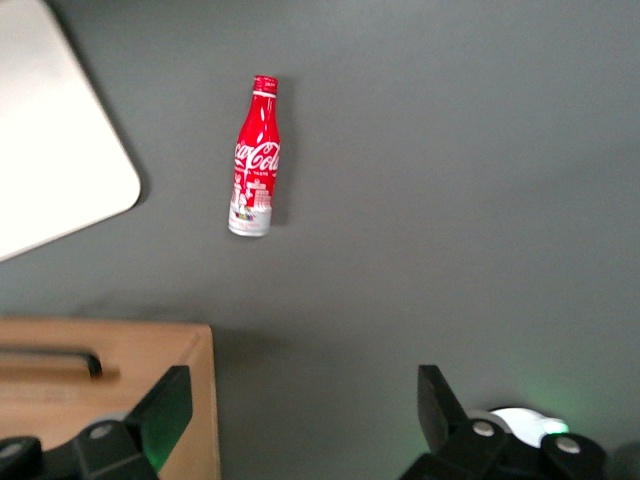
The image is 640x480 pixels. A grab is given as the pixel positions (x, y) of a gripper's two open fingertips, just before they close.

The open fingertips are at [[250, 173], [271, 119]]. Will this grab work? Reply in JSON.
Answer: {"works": false, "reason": "too_narrow"}

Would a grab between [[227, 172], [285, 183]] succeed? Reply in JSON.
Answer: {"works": true}

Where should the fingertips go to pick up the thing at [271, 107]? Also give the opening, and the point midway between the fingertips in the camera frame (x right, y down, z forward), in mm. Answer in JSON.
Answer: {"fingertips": [[231, 153], [287, 163]], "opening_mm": 69, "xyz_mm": [-79, -99, 466]}

